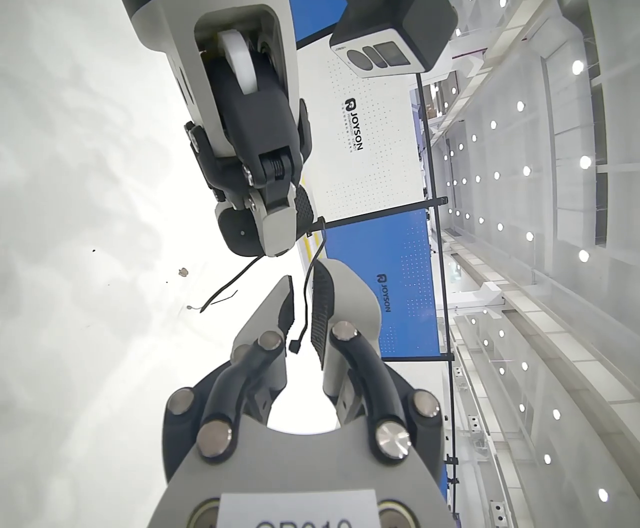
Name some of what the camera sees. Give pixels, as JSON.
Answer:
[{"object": "strap", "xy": [305, 295]}]

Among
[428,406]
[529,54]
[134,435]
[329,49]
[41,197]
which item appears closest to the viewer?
[428,406]

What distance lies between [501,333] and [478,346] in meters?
0.77

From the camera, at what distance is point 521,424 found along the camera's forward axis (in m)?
4.35

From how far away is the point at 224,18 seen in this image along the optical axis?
71mm

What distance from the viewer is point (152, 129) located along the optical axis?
280mm

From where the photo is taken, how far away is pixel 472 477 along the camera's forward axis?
13.046ft

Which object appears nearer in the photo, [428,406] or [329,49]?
[428,406]

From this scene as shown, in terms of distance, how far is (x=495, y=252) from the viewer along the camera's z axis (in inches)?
209.80

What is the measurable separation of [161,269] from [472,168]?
7.07m

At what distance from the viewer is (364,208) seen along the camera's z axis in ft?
5.45

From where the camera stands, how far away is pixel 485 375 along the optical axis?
16.248 ft

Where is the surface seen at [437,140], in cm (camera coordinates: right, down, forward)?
(299.2, -277.0, 576.4)

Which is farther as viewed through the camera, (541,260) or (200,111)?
(541,260)

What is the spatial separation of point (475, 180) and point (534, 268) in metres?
2.41

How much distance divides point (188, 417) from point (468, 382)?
6133 millimetres

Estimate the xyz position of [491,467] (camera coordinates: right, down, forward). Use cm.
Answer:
(311.5, 367.1, 397.4)

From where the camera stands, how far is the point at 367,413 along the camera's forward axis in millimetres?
61
